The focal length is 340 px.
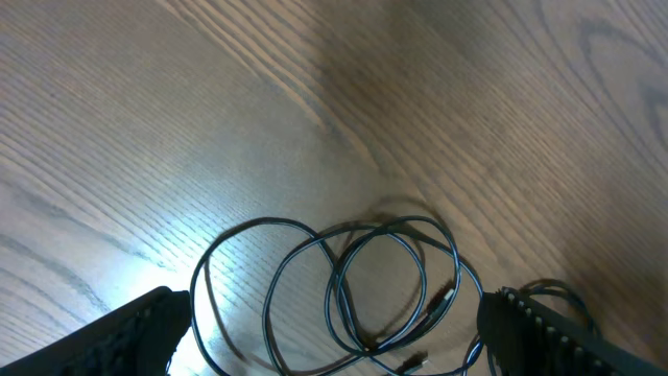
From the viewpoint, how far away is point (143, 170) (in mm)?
292

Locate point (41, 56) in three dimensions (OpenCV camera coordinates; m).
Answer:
(-0.240, -0.107, 0.273)

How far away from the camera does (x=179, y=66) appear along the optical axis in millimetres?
290

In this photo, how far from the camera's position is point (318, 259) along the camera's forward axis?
0.32 m

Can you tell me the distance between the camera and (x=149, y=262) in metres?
0.30

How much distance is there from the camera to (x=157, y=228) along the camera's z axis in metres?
0.30

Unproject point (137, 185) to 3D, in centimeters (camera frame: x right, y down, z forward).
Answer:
(-17.3, -0.3, 29.2)

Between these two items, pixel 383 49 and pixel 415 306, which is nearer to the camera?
pixel 383 49

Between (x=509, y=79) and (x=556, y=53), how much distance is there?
61 mm

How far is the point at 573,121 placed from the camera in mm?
355

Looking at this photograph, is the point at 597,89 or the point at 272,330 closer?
the point at 272,330

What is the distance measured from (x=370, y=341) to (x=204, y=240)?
188mm

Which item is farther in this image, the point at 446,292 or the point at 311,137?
the point at 446,292

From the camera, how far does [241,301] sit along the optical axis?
12.36 inches

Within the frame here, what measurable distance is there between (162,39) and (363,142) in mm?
196

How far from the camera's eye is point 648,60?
36.4 cm

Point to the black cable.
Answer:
(355, 292)

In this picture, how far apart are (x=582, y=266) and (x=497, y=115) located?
0.643 feet
